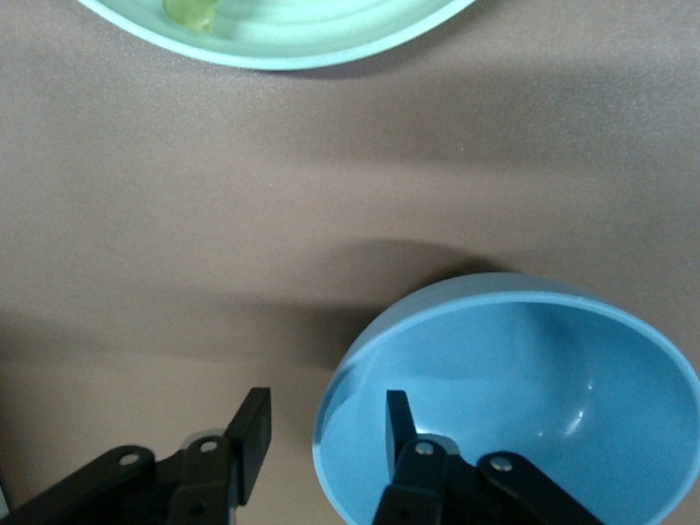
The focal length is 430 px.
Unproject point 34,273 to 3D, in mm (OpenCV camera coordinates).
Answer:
(-148, 3, 195)

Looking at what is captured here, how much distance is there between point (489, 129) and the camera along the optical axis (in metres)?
0.157

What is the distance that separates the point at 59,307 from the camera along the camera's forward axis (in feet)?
0.662

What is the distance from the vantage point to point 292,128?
0.161 meters

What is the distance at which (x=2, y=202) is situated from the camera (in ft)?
0.595

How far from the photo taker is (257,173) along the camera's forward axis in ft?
0.556

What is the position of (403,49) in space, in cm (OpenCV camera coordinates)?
(1.7, -7.6, 14.8)

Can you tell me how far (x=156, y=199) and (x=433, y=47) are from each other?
124mm

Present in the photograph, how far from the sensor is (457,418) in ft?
0.659

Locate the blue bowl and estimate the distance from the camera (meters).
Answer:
(515,405), 0.196 meters

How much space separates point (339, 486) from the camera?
0.165 m

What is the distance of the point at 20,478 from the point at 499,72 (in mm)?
336

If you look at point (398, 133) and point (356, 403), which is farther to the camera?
point (356, 403)

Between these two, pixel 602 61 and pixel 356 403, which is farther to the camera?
pixel 356 403

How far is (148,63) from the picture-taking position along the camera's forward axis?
0.155 meters

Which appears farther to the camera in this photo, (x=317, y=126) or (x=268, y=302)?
(x=268, y=302)

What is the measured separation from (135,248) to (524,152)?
167 millimetres

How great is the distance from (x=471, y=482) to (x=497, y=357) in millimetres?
92
